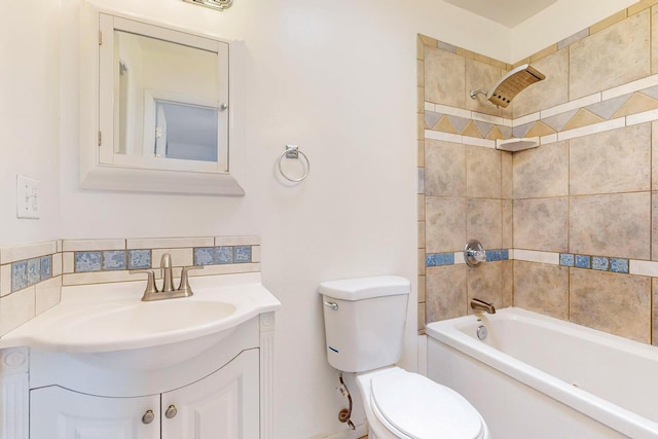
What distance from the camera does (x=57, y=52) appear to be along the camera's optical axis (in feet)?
3.43

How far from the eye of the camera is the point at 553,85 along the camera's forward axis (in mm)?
1843

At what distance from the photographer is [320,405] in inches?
58.4

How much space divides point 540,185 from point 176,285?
6.86 feet

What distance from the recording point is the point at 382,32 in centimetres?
166

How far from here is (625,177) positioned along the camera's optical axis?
1520 mm

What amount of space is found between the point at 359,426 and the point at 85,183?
5.40 ft

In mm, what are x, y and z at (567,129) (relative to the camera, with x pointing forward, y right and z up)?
(1764, 1378, 524)

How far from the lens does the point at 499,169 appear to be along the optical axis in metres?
2.01

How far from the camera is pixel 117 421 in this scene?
810mm

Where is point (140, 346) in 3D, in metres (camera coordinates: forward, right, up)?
(0.73, -0.45, -0.30)

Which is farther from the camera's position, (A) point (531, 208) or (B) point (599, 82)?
(A) point (531, 208)

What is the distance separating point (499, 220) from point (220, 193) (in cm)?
175

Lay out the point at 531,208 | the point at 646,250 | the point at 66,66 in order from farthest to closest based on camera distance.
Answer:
the point at 531,208
the point at 646,250
the point at 66,66

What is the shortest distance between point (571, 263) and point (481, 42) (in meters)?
1.47

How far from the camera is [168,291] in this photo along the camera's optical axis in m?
1.12

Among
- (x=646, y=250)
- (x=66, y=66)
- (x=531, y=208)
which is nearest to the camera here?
(x=66, y=66)

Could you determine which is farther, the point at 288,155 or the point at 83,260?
the point at 288,155

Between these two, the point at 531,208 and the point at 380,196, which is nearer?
the point at 380,196

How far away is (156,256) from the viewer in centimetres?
118

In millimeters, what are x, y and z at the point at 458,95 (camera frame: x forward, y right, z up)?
(1865, 790, 762)

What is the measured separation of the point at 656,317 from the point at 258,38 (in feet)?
7.35

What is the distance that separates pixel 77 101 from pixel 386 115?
1344mm
